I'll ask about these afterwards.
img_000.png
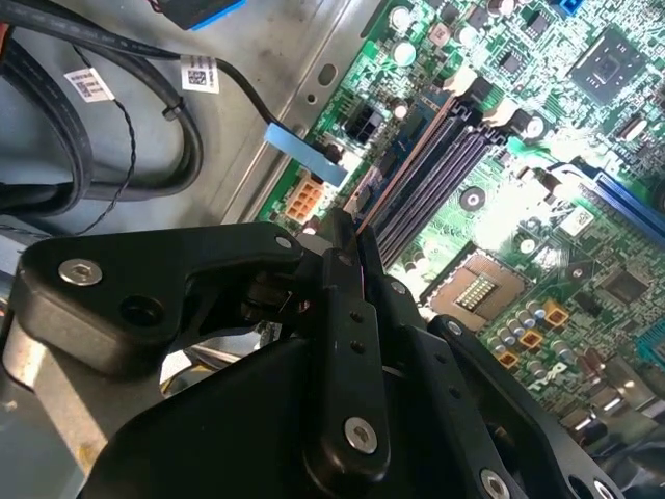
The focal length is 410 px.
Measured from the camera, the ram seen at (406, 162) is 17.1 centimeters away.
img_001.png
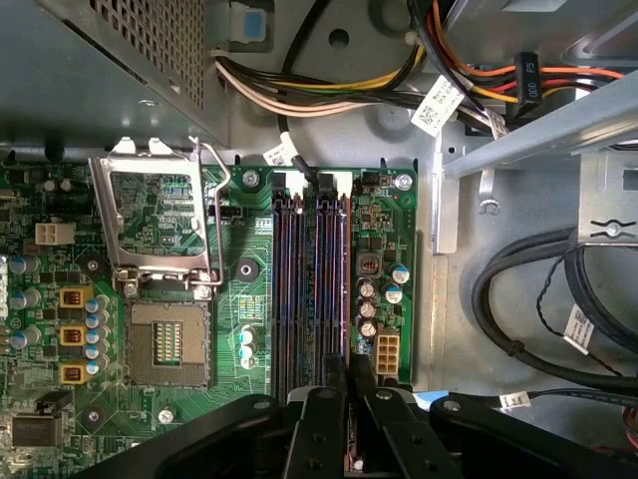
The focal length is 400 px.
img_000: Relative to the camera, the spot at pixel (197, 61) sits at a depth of 15.3 centimeters.
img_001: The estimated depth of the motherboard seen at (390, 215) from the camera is 18.8 centimeters.
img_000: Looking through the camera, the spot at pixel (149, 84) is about 16.1 centimeters away.
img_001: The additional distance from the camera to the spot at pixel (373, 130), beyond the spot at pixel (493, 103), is 2.9 centimeters.
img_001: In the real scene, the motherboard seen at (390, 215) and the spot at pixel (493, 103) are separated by 6.5 centimeters, point to point.
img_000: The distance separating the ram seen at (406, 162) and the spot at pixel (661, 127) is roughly 11.3 centimeters.
